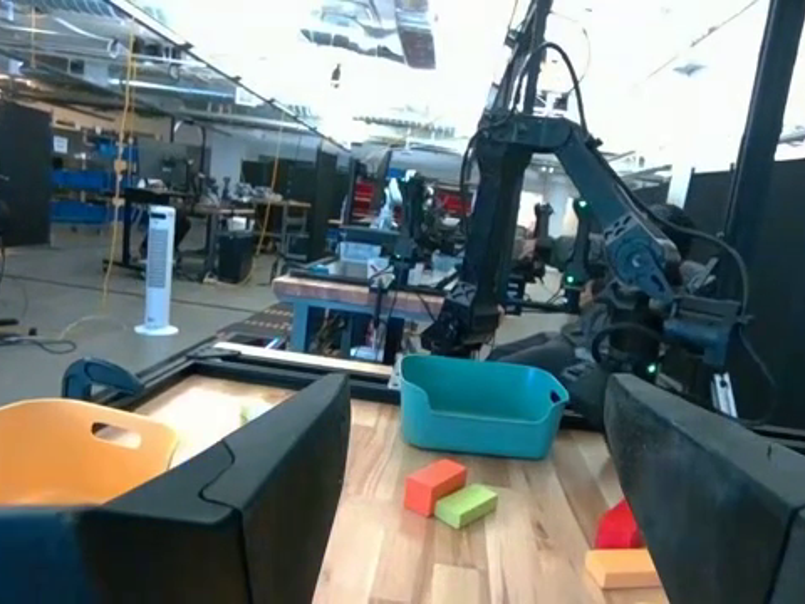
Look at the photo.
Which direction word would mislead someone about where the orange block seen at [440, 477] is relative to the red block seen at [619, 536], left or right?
right
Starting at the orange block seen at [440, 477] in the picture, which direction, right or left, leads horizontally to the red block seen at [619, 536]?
right
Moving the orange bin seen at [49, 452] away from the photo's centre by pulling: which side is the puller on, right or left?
left
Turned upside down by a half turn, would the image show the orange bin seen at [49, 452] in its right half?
yes
